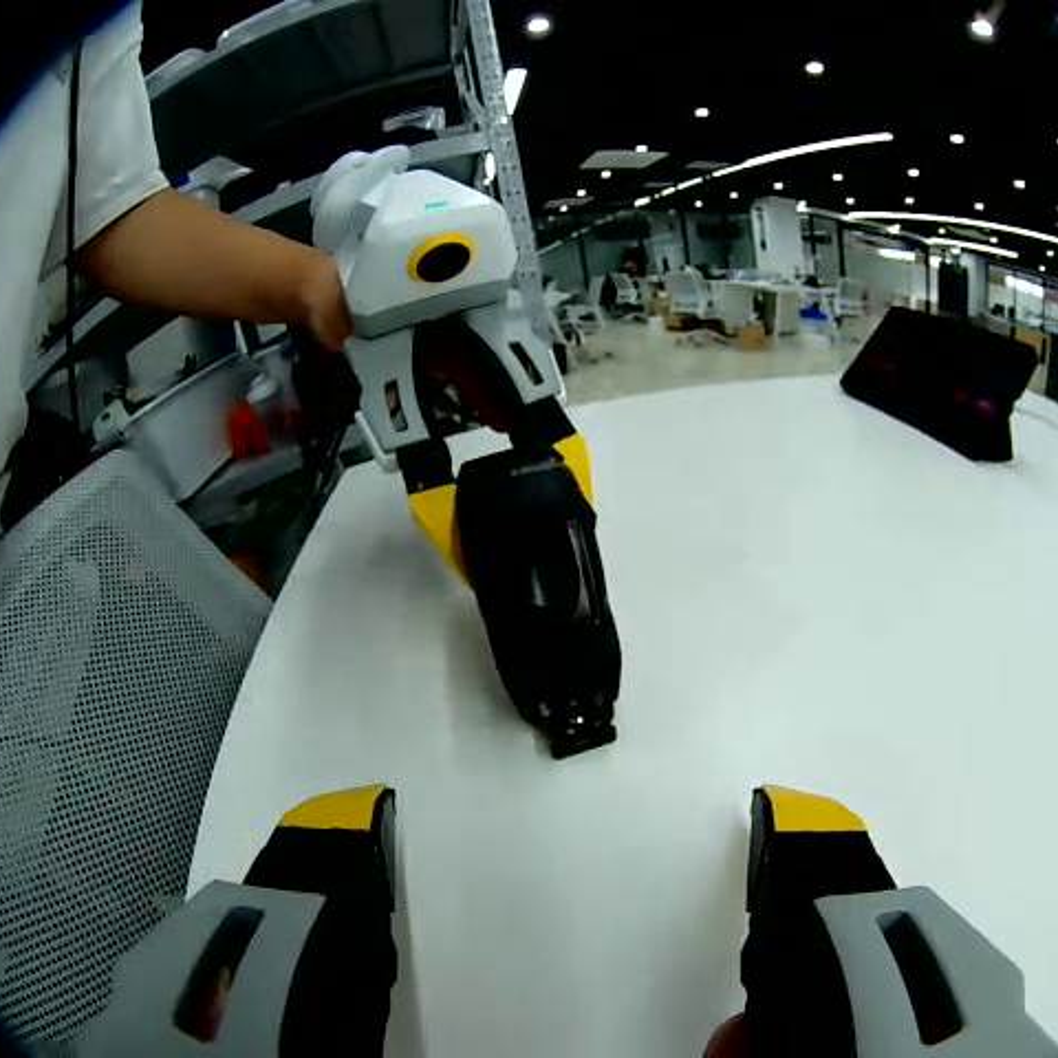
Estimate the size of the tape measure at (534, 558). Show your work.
Physical size ≈ 11.1 cm
Edges: (505, 451), (588, 751)
Size in pixels = √((588 − 505)² + (751 − 451)²) = 311 px
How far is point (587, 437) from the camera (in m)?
0.411
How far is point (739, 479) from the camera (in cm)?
30.6
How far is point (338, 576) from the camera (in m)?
0.281
